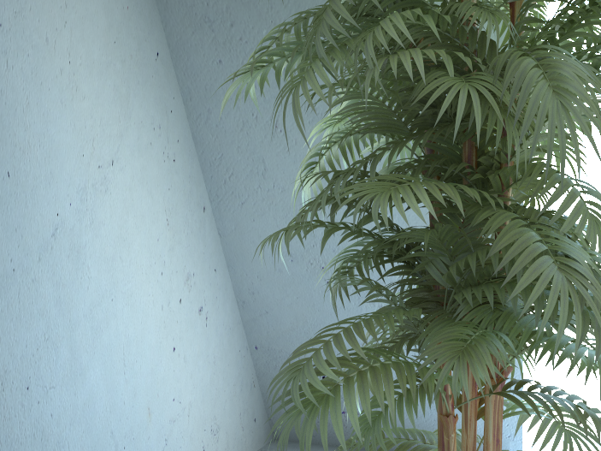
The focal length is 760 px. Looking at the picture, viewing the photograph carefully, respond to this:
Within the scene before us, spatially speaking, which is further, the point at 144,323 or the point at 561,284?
the point at 144,323

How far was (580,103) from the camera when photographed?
101 centimetres

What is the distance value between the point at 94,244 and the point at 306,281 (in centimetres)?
105

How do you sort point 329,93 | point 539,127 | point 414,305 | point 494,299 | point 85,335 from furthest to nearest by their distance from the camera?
point 85,335
point 414,305
point 494,299
point 329,93
point 539,127

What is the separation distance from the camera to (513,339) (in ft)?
4.13

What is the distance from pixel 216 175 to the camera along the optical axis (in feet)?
9.04

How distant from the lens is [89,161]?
2061mm

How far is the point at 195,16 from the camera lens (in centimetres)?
241

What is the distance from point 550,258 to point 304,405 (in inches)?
16.9

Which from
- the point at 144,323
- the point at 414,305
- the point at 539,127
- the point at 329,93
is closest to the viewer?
the point at 539,127

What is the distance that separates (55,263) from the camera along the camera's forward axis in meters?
1.92

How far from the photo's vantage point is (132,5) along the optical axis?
2273mm

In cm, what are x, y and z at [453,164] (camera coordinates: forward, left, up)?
(142, -28, 11)

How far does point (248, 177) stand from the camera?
2.73 m

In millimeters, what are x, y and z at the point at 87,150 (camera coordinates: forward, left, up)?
(2054, 583, 206)

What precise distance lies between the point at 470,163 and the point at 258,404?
2172 mm

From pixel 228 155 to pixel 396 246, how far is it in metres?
1.33

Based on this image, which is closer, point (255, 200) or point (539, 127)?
point (539, 127)

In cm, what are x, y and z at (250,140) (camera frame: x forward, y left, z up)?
(263, 18, 29)

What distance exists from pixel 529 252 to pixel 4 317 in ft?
4.00

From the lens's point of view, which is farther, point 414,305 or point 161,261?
point 161,261

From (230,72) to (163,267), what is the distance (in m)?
0.68

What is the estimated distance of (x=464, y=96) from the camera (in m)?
1.14
